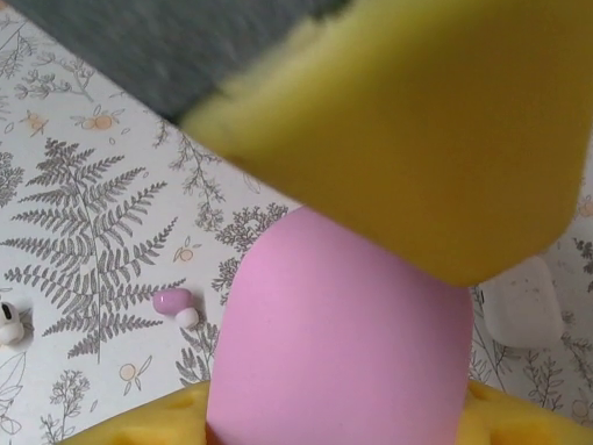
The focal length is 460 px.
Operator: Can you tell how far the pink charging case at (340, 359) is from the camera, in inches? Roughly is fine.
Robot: 3 inches.
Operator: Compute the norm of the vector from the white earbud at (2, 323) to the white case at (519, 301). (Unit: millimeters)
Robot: 279 millimeters.
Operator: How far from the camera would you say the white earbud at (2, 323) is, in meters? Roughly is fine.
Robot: 0.24 meters.
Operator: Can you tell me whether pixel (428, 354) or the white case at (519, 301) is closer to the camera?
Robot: Pixel (428, 354).
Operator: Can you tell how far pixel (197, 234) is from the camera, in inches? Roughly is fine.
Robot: 11 inches.
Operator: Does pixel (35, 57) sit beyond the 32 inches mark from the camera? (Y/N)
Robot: N.
